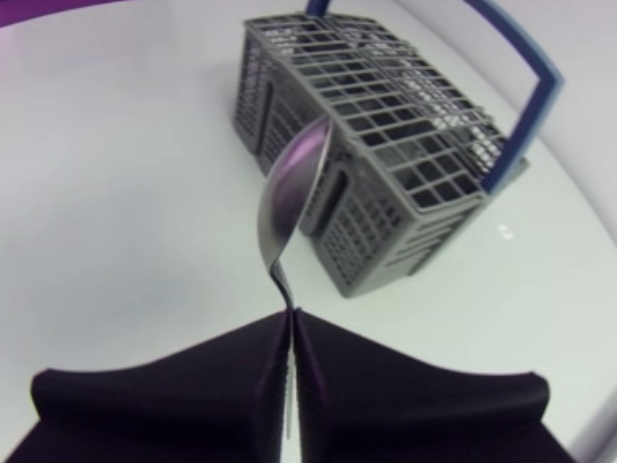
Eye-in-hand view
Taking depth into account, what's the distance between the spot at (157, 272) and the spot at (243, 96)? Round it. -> 18 cm
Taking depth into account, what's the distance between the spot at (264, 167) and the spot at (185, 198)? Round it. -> 8 cm
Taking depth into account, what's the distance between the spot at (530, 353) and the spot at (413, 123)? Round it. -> 25 cm
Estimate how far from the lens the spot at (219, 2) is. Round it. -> 53 cm
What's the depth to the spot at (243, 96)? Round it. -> 32 cm
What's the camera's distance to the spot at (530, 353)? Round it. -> 30 cm
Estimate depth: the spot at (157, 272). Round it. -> 26 cm
